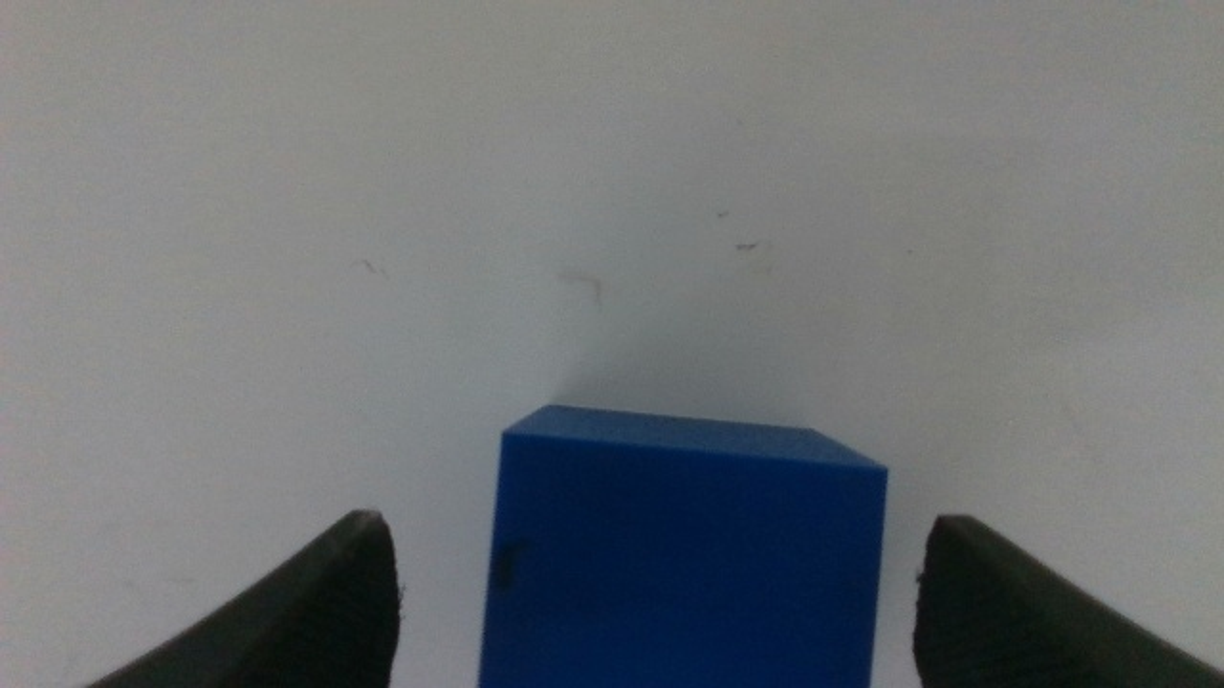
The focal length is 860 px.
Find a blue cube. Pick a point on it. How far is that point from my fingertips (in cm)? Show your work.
Where the fingertips would meet: at (652, 581), depth ≈ 11.9 cm
Blue cube: at (691, 528), depth ≈ 11.4 cm
Ahead = object depth - fingertip depth = 11.4 - 11.9 = -0.5 cm
Right of the fingertips ≈ 0.5 cm
Down from the fingertips ≈ -0.8 cm
Straight-line distance = sqrt(ahead^2 + right^2 + down^2) = sqrt((-0.5)^2 + 0.5^2 + (-0.8)^2) = 1.1 cm
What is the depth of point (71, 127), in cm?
17.5
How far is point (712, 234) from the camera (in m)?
0.166
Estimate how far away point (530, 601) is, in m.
0.114
